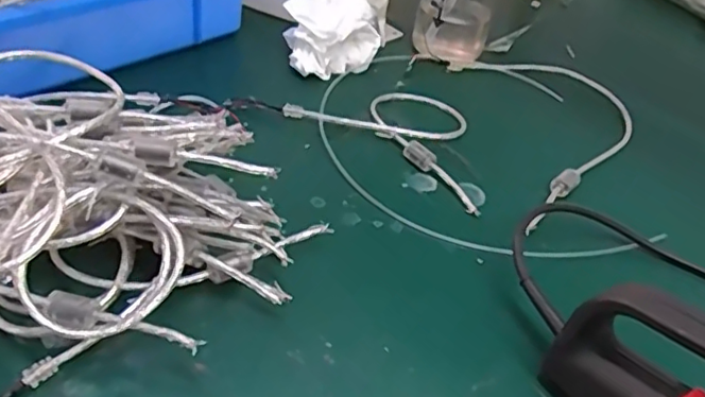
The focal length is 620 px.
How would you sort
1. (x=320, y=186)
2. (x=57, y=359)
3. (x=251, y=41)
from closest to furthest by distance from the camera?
(x=57, y=359) < (x=320, y=186) < (x=251, y=41)

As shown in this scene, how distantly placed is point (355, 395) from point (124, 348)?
135mm

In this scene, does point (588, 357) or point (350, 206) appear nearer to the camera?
point (588, 357)

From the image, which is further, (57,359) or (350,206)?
(350,206)

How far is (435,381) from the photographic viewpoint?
1.201ft

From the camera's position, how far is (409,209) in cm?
47.2

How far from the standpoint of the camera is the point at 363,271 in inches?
16.62

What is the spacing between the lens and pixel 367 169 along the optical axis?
1.624 ft

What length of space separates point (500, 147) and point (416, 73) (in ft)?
0.40

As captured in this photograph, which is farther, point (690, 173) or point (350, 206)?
point (690, 173)

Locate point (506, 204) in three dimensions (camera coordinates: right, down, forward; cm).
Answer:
(12.0, 0.5, 48.5)

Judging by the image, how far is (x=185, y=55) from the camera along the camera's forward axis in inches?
22.98

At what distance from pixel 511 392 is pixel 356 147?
0.23 metres

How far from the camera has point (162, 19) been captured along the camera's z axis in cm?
54.2

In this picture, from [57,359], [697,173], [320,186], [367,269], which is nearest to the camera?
[57,359]

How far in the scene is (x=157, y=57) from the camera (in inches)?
22.22

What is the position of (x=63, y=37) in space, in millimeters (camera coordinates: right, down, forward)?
(-221, -123, 476)

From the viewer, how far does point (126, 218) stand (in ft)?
1.17

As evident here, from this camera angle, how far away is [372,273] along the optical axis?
422 millimetres

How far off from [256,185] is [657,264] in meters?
0.30

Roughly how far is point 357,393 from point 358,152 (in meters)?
0.22

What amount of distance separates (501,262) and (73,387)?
0.28m

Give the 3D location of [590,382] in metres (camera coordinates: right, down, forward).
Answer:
(0.131, 0.101, 0.343)
